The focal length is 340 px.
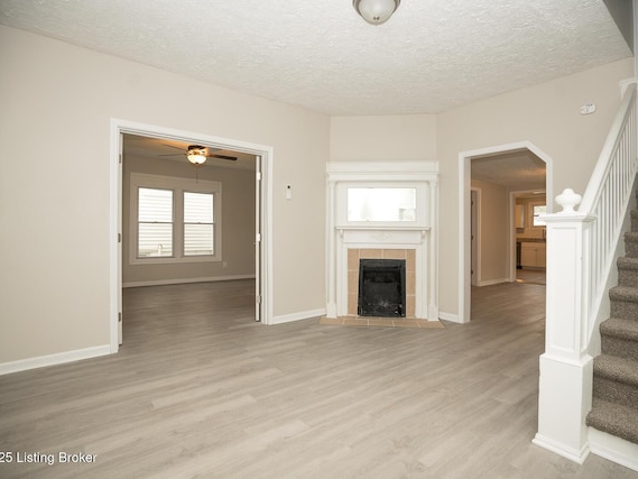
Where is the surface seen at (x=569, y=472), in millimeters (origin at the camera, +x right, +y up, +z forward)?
(1127, -1050, 1513)

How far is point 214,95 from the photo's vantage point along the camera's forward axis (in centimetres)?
377

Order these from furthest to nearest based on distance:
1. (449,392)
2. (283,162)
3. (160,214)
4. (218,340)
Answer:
(160,214) → (283,162) → (218,340) → (449,392)

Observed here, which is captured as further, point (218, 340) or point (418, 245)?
point (418, 245)

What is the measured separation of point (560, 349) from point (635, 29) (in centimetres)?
306

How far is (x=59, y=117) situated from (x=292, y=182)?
2.33 metres

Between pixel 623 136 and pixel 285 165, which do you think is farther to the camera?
pixel 285 165

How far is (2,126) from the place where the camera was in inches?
106

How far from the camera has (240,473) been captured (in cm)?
155

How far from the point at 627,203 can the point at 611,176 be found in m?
0.52

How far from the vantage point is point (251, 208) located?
880cm

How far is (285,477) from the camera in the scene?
5.00ft

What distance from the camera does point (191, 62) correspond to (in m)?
3.27

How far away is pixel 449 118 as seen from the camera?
174 inches

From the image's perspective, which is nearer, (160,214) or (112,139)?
(112,139)

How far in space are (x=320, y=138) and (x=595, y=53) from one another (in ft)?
9.72

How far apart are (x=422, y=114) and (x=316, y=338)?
10.5ft

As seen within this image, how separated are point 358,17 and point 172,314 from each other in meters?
4.12

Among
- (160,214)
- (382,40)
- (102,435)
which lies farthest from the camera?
(160,214)

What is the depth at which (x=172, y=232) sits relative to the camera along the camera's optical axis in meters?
7.70

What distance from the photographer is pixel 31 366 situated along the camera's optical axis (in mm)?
2833

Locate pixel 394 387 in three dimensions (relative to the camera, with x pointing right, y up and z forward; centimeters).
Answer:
(54, -105, 243)

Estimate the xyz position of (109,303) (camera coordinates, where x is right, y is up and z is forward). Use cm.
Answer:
(-190, -58, 318)
